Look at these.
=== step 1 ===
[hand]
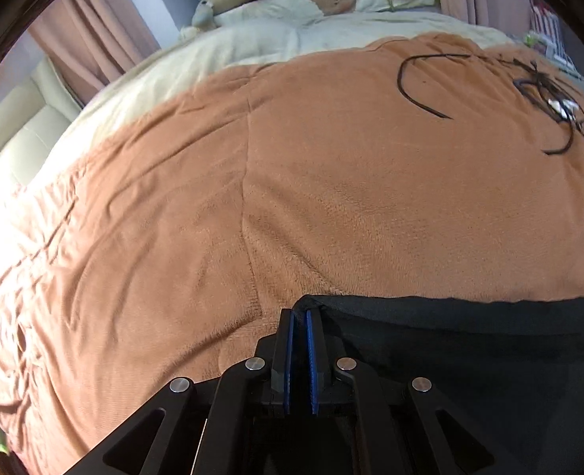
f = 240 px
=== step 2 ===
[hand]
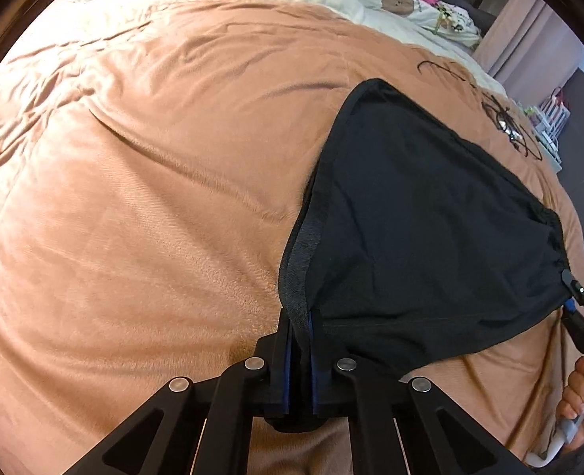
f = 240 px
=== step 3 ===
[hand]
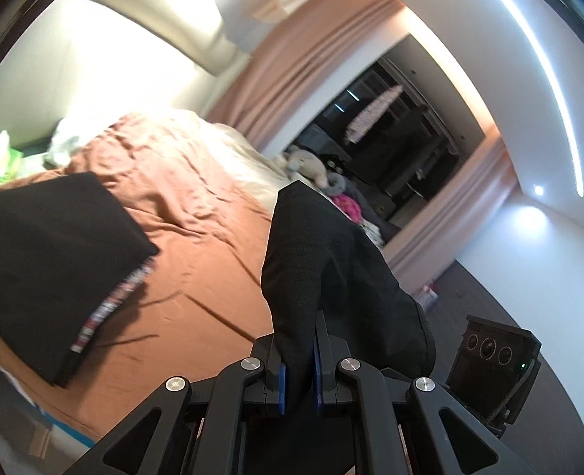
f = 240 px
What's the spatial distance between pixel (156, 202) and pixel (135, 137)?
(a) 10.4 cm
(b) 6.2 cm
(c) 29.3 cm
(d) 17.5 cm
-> d
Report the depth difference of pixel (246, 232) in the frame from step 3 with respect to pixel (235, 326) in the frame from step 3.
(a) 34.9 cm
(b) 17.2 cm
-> a
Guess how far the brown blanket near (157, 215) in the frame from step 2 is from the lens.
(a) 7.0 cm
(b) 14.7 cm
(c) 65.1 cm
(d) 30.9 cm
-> b
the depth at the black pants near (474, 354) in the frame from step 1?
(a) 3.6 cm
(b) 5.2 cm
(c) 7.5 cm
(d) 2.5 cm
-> c
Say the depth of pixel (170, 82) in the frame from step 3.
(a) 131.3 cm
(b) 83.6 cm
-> b
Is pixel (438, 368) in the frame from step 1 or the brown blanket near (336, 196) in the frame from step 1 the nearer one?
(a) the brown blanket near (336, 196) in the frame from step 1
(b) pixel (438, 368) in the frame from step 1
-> b
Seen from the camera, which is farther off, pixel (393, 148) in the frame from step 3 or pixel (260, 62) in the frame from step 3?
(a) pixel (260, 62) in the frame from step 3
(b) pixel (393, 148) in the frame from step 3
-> b
